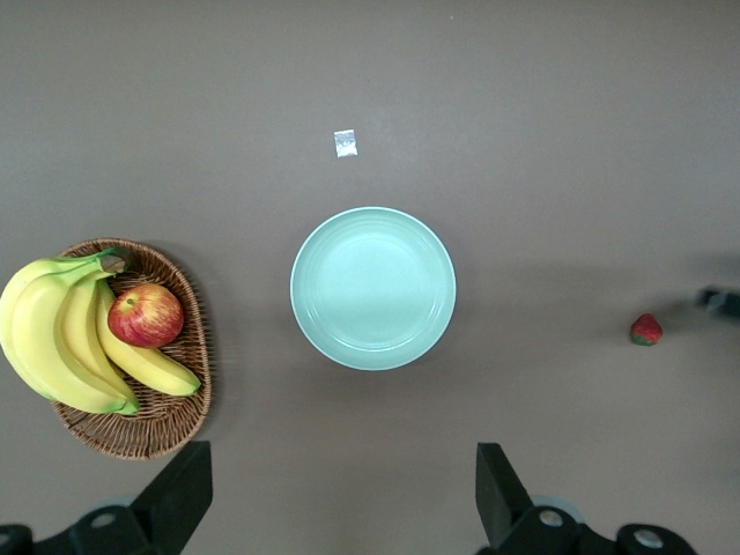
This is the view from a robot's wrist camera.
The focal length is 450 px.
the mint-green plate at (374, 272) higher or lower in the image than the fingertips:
higher
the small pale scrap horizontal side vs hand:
left
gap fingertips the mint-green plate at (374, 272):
39.2 cm
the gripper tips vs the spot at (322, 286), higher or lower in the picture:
lower
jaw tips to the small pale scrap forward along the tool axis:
38.7 cm
